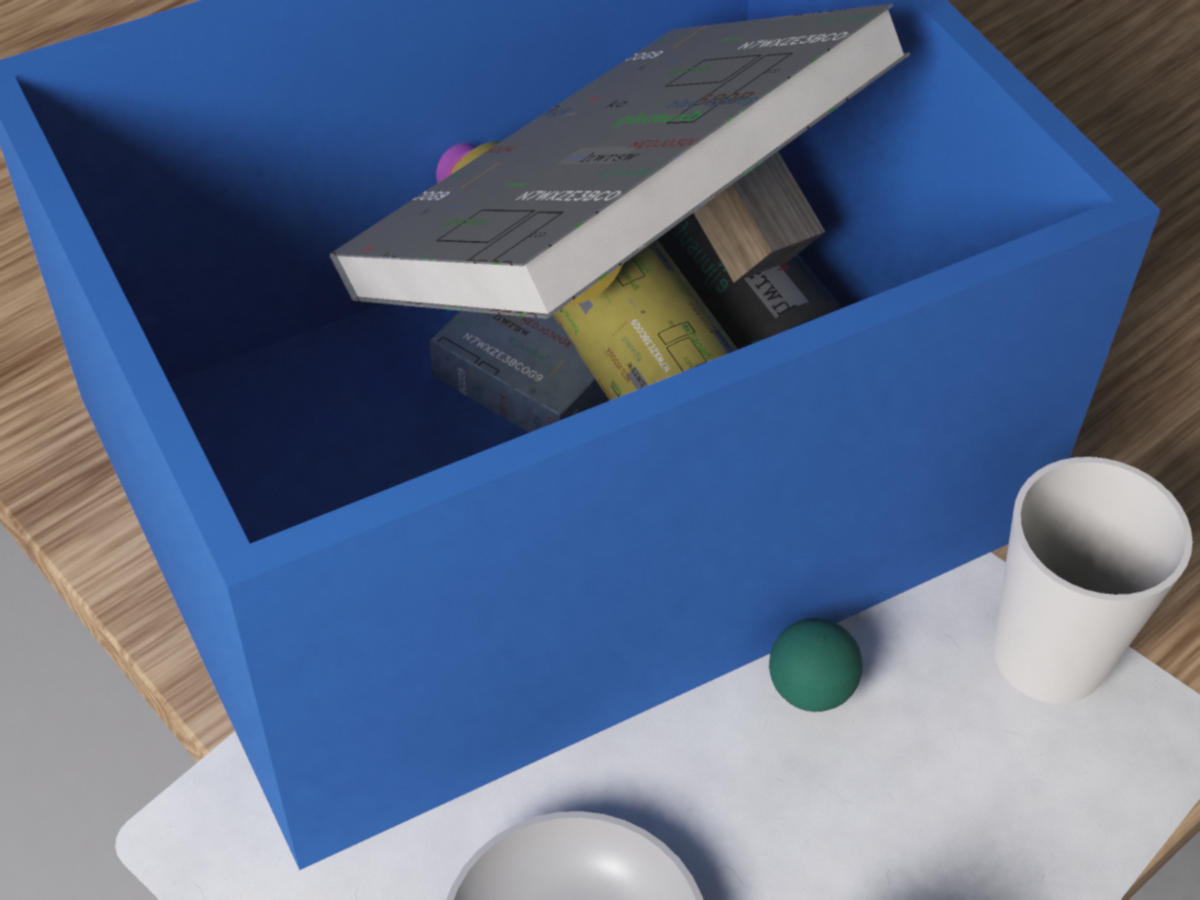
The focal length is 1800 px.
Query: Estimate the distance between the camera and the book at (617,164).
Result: 28.8 in
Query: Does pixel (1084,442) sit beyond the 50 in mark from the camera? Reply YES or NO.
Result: NO
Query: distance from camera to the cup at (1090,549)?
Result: 32.8 in
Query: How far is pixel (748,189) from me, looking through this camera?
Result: 34.6 in
